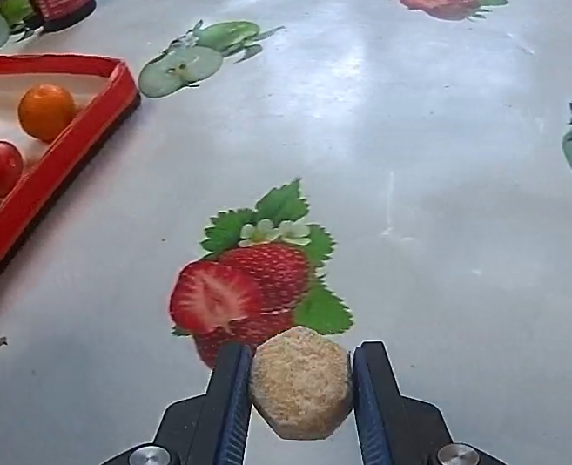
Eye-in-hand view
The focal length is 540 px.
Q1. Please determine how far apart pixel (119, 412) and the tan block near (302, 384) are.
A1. 11.0 cm

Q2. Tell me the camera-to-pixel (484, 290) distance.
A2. 19.1 cm

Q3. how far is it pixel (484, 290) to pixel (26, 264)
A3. 21.2 cm

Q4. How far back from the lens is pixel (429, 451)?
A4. 7.8 cm

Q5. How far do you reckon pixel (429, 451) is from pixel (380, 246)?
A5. 13.9 cm

